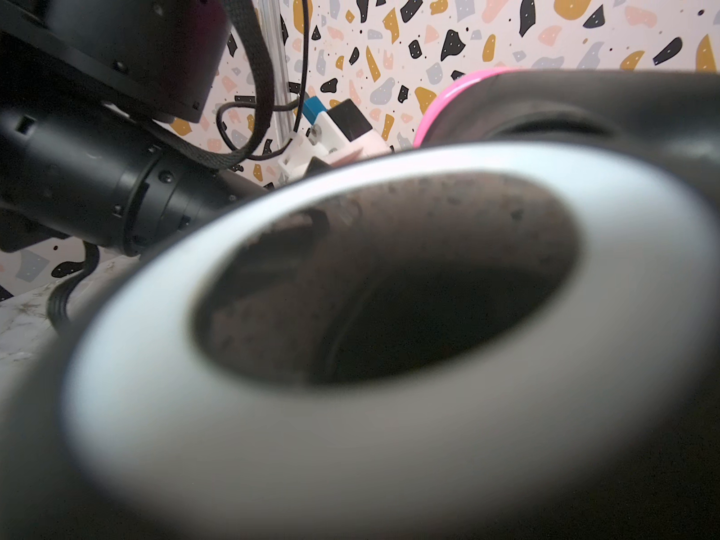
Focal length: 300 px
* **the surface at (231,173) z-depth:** 154 millimeters
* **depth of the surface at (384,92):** 604 millimeters
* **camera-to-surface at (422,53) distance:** 536 millimeters
